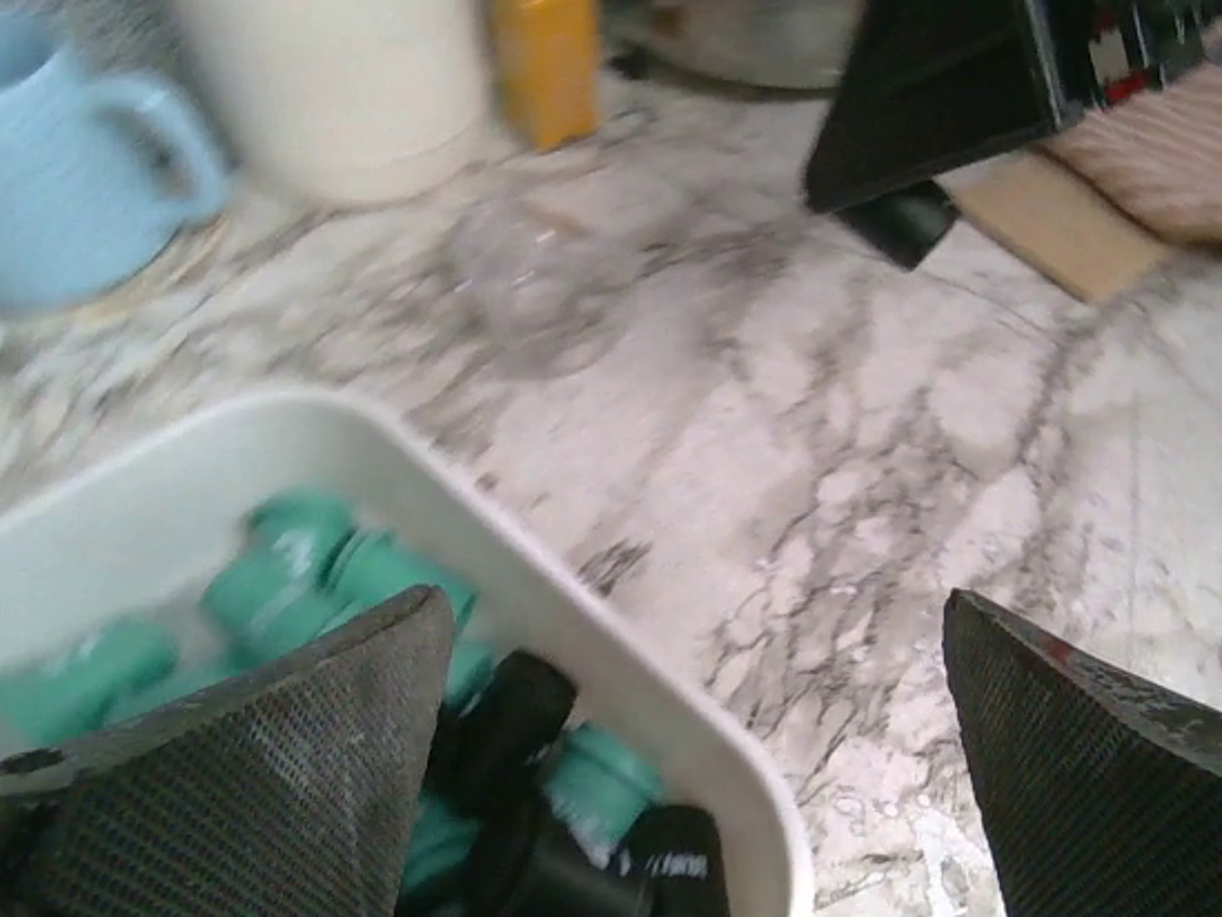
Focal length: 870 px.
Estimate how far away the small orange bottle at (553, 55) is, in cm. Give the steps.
Actual span ≈ 5.1 cm
Endpoints: (498, 58), (598, 54)
Apparent span = √((598 − 498)² + (58 − 54)²) = 100 px
Distance = focal length × actual span ÷ apparent span = 870 × 5.1 ÷ 100 = 44.4 cm
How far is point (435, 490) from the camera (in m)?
0.276
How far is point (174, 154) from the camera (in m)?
0.389
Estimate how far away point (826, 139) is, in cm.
23.9
